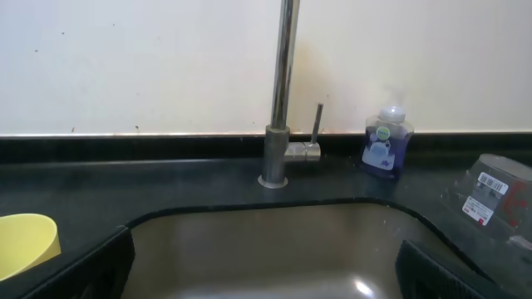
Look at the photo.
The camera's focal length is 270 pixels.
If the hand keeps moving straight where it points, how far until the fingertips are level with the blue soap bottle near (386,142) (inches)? 14.1 in
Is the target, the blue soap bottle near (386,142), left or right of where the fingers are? Right
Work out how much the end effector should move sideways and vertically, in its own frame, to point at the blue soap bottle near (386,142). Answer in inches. Right 8.1 in, down 5.4 in
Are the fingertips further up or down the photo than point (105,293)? Up
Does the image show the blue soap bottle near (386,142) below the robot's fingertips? No
